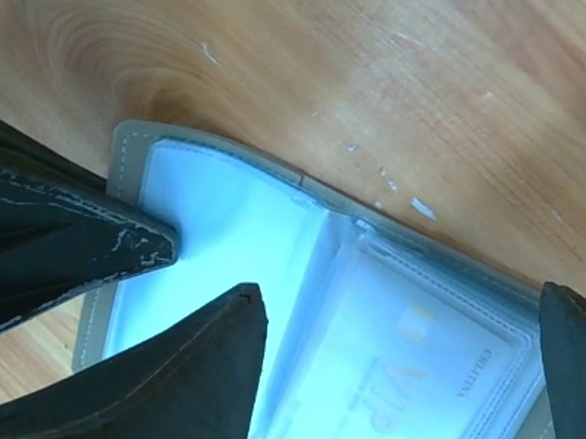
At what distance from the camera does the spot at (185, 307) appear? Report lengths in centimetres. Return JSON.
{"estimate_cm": 22.0}
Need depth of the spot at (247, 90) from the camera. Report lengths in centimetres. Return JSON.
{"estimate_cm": 19.3}
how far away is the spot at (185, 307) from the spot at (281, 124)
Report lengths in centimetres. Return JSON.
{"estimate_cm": 7.2}
